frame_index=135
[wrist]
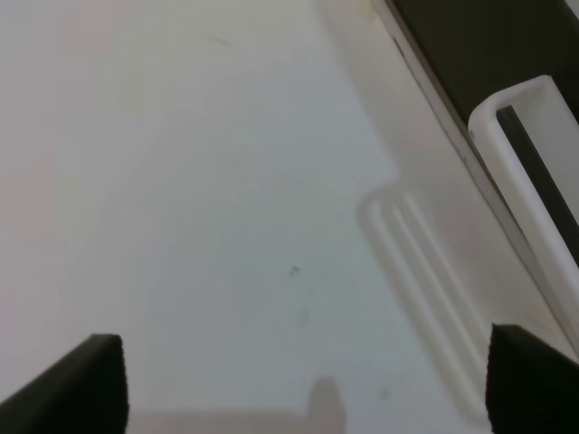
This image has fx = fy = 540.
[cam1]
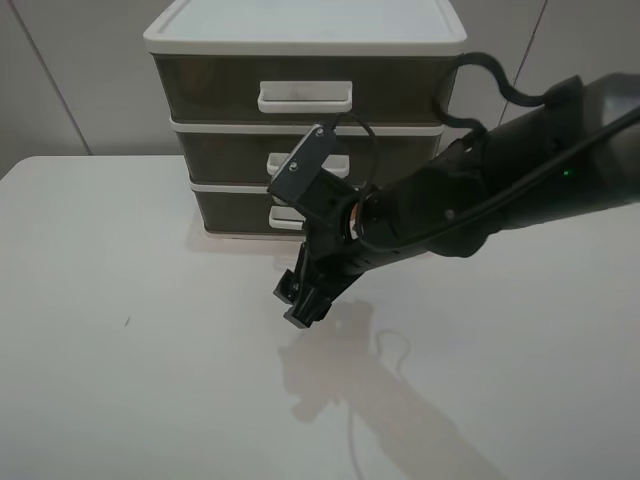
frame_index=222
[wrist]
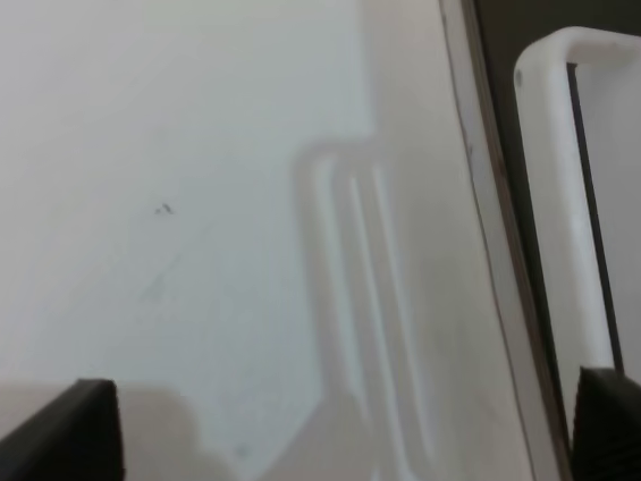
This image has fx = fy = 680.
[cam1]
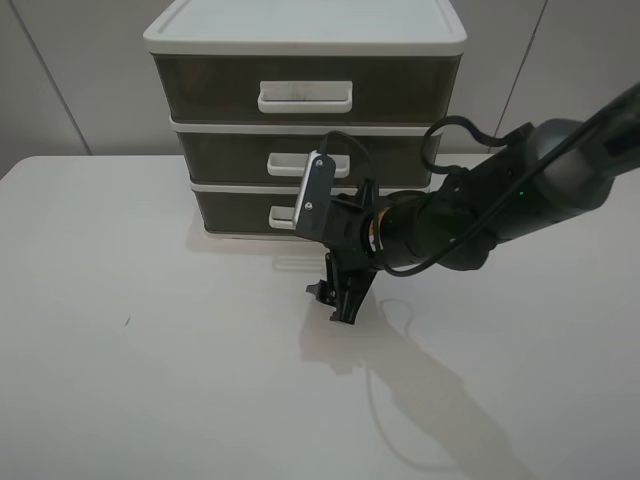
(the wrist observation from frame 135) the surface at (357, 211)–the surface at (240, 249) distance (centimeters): 5.2
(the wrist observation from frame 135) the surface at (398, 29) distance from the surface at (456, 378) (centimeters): 15.3
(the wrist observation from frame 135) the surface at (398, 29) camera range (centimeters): 24.9
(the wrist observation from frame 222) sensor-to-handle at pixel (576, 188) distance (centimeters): 12.8
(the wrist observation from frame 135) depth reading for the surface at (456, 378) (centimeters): 21.2
